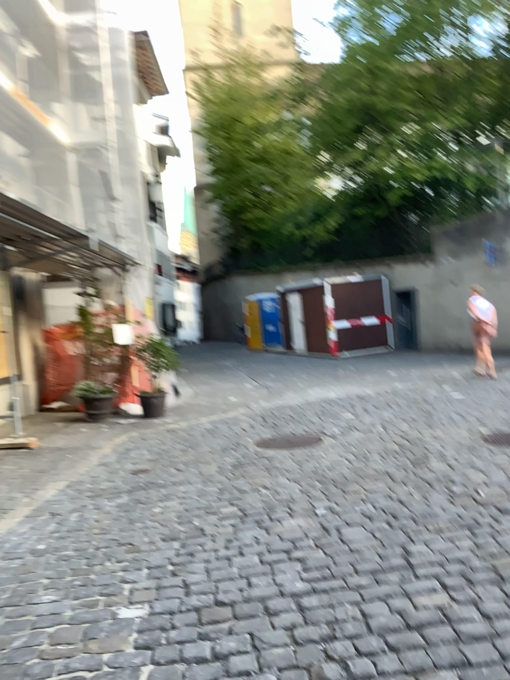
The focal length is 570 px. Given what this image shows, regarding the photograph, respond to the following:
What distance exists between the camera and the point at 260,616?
98.5 inches

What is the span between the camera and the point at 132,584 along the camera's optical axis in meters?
2.90

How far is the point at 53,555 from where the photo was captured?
3.37m

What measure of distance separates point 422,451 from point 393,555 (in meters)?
1.99

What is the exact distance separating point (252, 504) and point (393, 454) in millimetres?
1505

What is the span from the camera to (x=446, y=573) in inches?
106

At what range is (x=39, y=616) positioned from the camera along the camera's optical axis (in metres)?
2.67

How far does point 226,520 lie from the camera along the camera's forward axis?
366 centimetres

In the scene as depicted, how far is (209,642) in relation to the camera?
2340 millimetres

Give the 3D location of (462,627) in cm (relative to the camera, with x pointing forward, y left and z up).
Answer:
(227, -83, -117)

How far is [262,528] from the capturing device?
11.4 feet

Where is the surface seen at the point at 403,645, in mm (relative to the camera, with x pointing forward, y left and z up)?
(2188, -577, -1204)

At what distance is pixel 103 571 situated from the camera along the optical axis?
308 cm

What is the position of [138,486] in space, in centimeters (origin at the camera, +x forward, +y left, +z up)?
(456, 93, -123)
